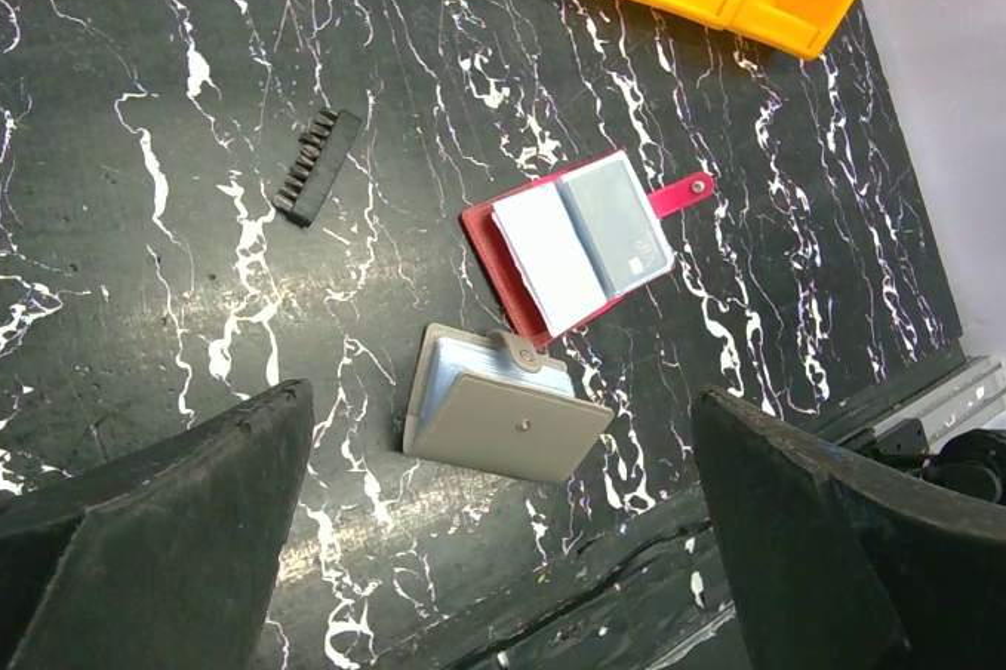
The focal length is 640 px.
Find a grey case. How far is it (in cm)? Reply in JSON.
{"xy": [505, 429], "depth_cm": 36.7}
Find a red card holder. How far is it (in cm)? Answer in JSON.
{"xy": [689, 191], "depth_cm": 51.4}
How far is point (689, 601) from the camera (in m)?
0.475
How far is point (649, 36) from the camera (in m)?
0.541
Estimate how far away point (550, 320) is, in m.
0.422
